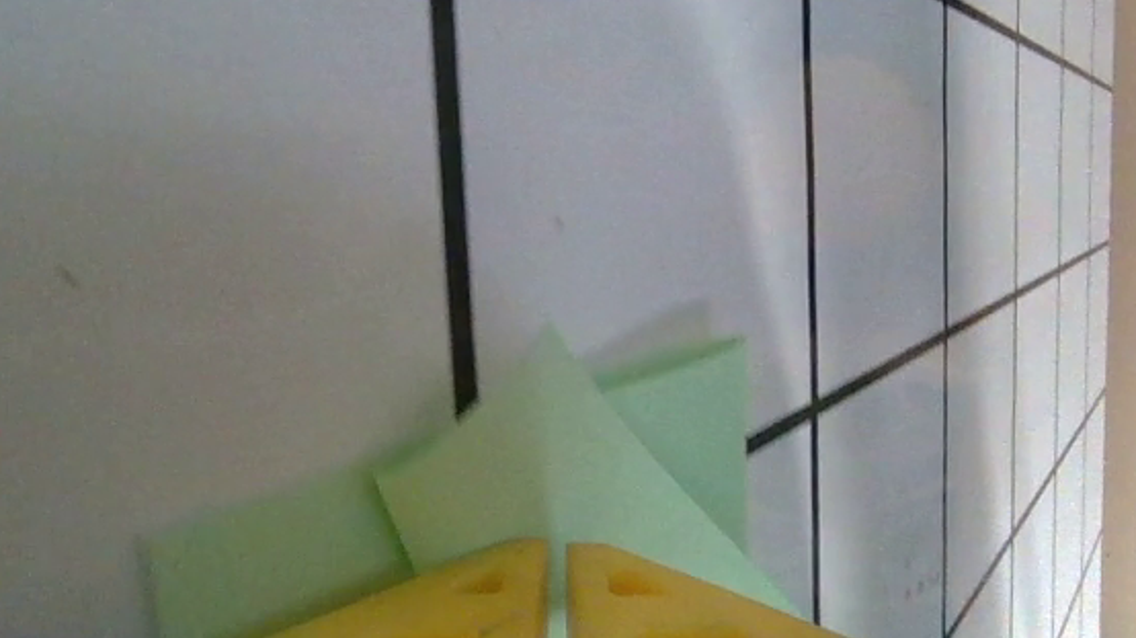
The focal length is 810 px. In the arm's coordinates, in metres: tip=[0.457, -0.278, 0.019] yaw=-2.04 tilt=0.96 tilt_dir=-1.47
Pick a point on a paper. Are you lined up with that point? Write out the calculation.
Paper: at (546, 460)
Spot straight below the gripper: (494, 564)
Gap right in the picture ~ 0.004 m
Gap up in the picture ~ 0.013 m
Picture right, in the arm's axes = (cos(yaw), sin(yaw)) = (cos(-2.04), sin(-2.04)) = (-0.452, -0.892)
Picture up, in the arm's axes = (-sin(yaw), cos(yaw)) = (0.892, -0.452)
Move = gap right * picture right + gap up * picture up = 0.004 * (-0.452, -0.892) + 0.013 * (0.892, -0.452) = (0.010, -0.009) m
New position = tip + move = (0.457, -0.278) + (0.010, -0.009) = (0.467, -0.287) m
Length of the move = sqrt(0.010**2 + (-0.009)**2) = 0.013 m
Lined up (within 0.02 m)? 0.013 < 0.02, so yes
